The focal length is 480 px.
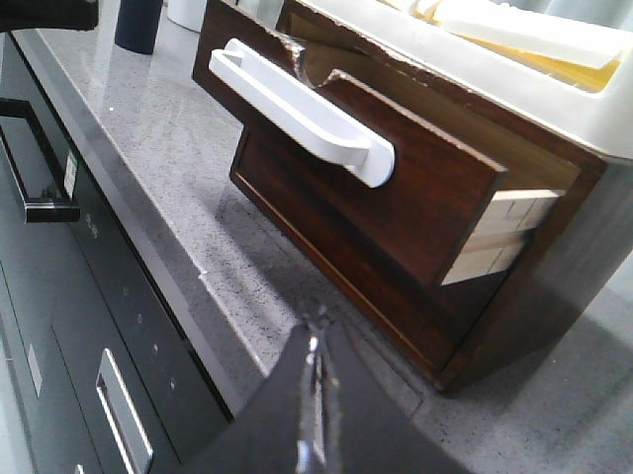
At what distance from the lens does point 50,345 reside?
800mm

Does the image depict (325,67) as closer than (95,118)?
Yes

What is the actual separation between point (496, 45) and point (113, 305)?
48.5 cm

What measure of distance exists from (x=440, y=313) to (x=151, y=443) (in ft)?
1.104

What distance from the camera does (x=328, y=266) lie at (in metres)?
0.456

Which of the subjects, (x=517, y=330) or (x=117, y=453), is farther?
(x=117, y=453)

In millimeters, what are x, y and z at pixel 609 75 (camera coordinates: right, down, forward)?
(175, -92, 296)

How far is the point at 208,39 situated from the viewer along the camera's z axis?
17.16 inches

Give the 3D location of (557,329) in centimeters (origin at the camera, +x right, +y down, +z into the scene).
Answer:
(24.0, 10.4, 49.4)

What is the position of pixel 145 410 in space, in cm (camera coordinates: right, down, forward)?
(-18.2, 19.2, 51.0)

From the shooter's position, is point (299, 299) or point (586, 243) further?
point (299, 299)

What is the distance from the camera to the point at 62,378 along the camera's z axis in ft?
2.477

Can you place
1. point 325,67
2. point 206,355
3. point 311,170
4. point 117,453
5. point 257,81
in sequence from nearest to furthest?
point 311,170 < point 257,81 < point 206,355 < point 325,67 < point 117,453

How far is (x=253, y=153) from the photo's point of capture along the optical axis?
0.543 m

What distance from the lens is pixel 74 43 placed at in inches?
31.37

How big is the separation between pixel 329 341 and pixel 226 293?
0.995 ft

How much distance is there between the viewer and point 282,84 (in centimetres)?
34.9

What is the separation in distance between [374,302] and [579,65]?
0.231 metres

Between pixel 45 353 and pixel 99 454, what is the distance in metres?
0.280

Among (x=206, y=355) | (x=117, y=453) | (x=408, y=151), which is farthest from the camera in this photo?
(x=117, y=453)

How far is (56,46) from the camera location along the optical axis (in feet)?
2.461

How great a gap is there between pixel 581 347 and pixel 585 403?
10.7 cm

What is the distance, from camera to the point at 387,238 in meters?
0.296
